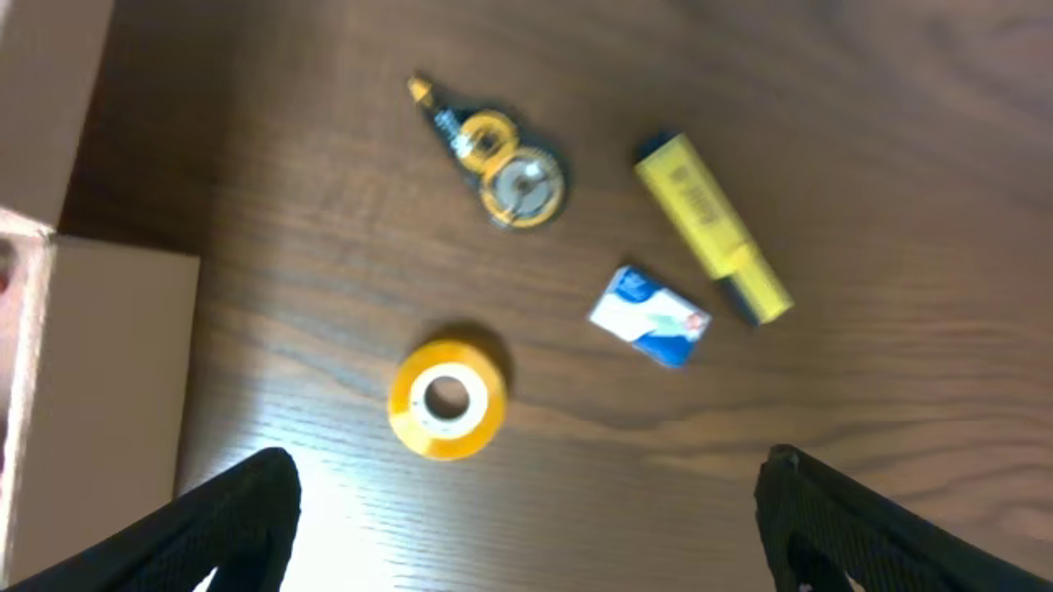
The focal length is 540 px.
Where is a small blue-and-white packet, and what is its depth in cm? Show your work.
Position in the image: (652, 316)
Opposite edges: (606, 289), (695, 345)
Apparent span = √((695 − 606)² + (345 − 289)²) = 105 px
True span ≈ 5.5 cm
Depth = focal length × true span ÷ apparent span = 540 × 5.5 ÷ 105 = 28.3 cm
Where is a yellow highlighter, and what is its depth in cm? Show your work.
Position in the image: (709, 229)
Opposite edges: (657, 148), (775, 319)
Apparent span = √((775 − 657)² + (319 − 148)²) = 208 px
True span ≈ 10.8 cm
Depth = focal length × true span ÷ apparent span = 540 × 10.8 ÷ 208 = 28.0 cm
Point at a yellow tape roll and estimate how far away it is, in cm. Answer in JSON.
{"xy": [445, 400], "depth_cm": 27.2}
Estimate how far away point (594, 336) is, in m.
0.282
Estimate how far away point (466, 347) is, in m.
0.258
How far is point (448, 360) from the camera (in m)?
0.255
